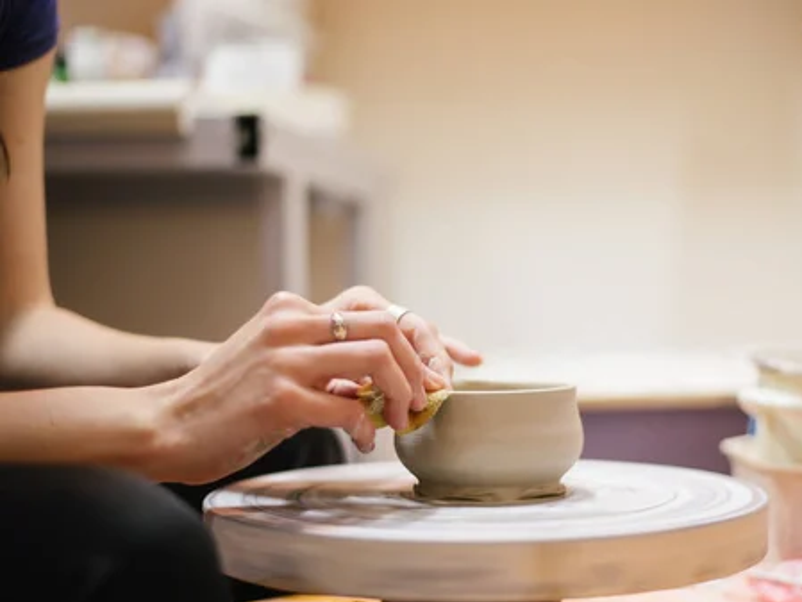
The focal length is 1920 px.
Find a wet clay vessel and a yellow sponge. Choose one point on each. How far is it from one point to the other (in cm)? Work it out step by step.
Wet clay vessel: pixel (495, 443), depth ≈ 104.6 cm
Yellow sponge: pixel (415, 418), depth ≈ 104.0 cm
Gap in the image plane ≈ 4.6 cm
Depth gap = 104.6 − 104.0 = 0.6 cm
Total distance = √(gap in the image plane² + depth gap²) = √(4.6² + 0.6²) = 4.6 cm
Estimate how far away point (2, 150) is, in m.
1.28
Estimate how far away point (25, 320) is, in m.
1.26
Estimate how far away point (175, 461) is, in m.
0.98
